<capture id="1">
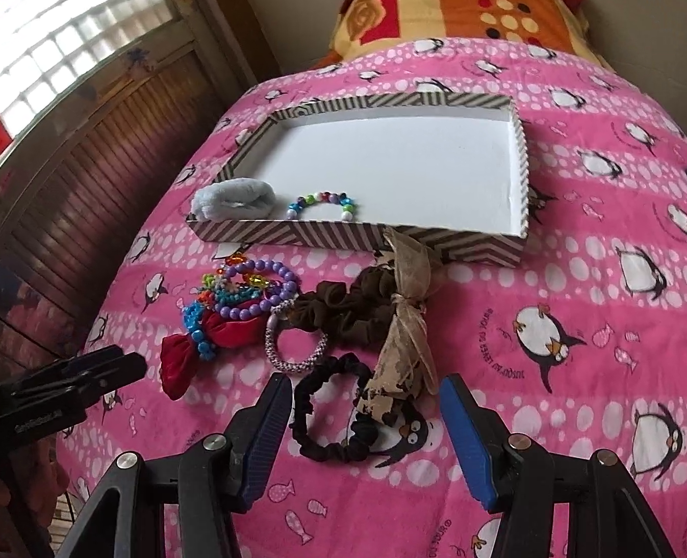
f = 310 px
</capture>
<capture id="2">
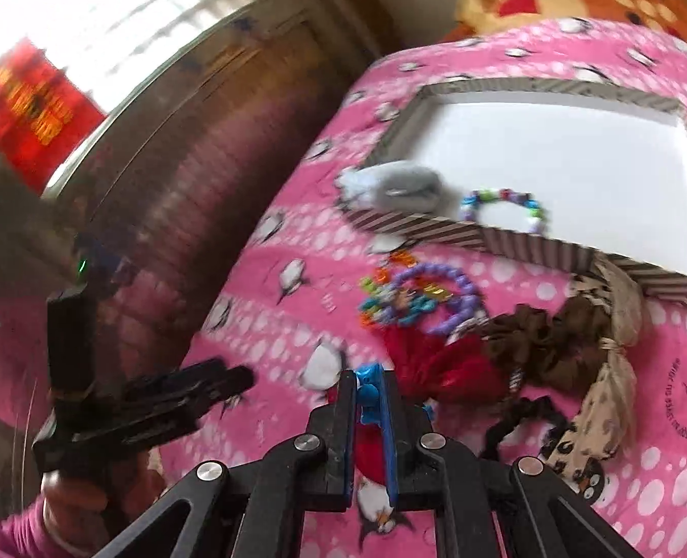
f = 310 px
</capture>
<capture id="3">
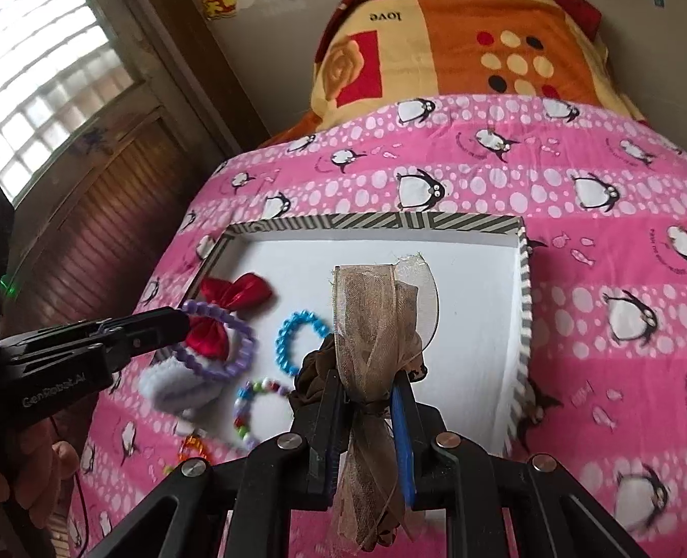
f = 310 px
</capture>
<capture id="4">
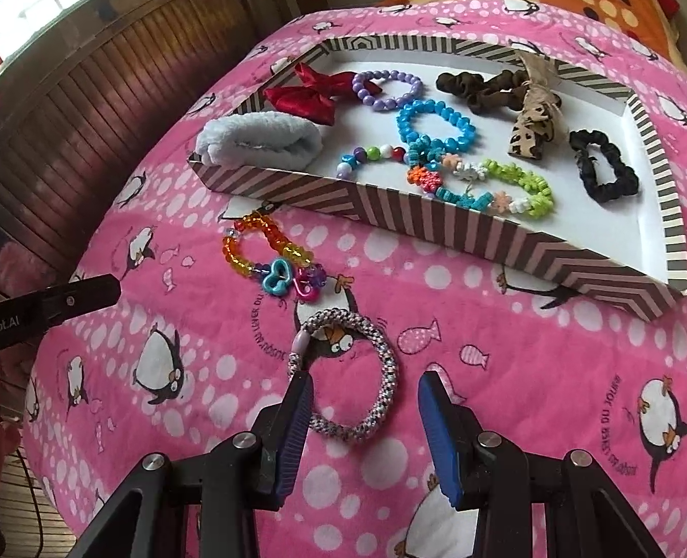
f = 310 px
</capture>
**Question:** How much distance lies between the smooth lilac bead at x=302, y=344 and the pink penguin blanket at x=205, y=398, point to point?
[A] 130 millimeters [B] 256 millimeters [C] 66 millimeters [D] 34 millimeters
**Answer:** [C]

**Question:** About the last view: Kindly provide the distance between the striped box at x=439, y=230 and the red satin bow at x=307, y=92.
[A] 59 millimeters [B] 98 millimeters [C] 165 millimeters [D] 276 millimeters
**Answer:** [C]

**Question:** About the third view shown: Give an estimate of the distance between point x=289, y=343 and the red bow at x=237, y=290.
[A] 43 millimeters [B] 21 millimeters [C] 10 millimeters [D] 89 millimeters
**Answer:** [D]

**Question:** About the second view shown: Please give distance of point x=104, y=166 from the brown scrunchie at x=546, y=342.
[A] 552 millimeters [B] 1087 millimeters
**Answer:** [A]

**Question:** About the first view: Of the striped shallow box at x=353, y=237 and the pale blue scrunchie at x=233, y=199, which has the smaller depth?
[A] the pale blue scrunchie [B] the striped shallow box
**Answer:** [B]

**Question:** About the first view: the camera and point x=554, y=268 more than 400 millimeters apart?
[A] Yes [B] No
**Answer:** [B]

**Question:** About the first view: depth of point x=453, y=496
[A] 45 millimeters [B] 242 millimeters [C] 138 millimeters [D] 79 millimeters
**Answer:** [C]

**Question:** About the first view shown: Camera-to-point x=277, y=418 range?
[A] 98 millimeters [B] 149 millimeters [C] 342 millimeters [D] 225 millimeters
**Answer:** [A]

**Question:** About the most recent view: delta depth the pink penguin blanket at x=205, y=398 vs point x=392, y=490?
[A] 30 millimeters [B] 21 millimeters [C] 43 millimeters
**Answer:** [C]

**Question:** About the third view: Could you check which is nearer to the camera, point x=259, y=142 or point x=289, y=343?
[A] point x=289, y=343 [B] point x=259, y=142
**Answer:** [A]

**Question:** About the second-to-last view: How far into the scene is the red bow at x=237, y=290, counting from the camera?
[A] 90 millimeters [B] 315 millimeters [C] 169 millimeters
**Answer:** [B]

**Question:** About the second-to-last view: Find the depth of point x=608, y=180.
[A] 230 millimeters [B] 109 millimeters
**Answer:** [A]

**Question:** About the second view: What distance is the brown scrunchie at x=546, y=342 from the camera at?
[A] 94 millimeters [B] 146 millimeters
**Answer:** [B]

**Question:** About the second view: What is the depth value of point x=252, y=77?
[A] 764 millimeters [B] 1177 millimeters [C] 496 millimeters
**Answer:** [C]

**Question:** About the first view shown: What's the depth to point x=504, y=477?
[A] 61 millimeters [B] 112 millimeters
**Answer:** [A]

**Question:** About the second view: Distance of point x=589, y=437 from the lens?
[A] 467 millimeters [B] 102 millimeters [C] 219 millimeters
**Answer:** [B]

